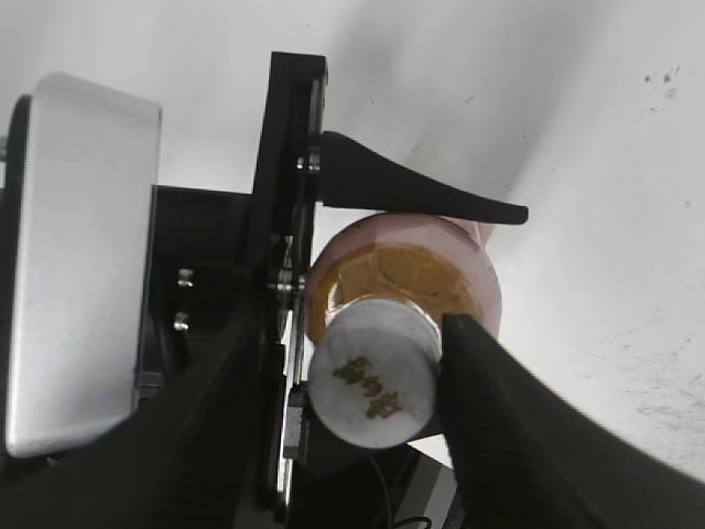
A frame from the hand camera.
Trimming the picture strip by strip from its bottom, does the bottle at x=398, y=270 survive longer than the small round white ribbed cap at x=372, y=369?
yes
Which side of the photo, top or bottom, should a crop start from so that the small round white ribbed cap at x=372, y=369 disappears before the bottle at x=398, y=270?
bottom
